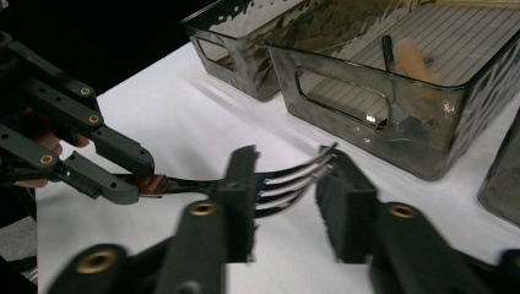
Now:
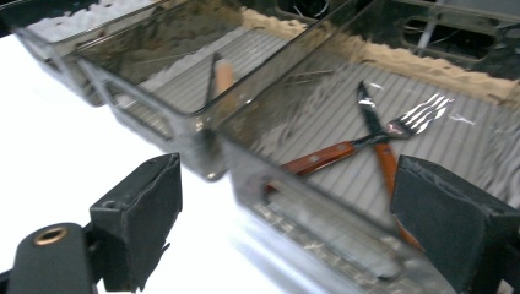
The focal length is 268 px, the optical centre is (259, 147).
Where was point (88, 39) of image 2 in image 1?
[268, 31]
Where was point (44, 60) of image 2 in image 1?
[216, 62]
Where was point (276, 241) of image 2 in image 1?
out of view
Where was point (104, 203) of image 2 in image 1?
on the gripper
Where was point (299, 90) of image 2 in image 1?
out of view
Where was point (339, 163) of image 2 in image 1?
out of view
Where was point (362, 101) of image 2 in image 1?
out of view
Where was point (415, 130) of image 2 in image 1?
out of view
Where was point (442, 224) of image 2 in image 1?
on the gripper
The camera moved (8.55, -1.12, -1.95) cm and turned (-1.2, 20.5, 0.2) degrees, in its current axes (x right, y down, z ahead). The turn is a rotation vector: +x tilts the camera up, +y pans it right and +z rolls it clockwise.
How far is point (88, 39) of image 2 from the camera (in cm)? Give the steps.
In image 1: (268, 31)
Lens distortion: small
Corrected for the turn = (268, 31) rotated by (1.2, -20.5, -0.2) degrees = (168, 18)
Parallax in x = 168 - 88 = 80 px
Pixels from centre = 168 - 259 = -91 px
Depth = (focal length * move right - pixels from centre * move ahead) / parallax = (268 * 8.55 - (-91) * (-1.95)) / 80 = (2291.4 - 177.45) / 80 = 2113.95 / 80 = 26.4 cm
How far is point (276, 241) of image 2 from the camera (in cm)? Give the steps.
In image 1: out of view, so can't triangulate
Depth ≈ 18.9 cm
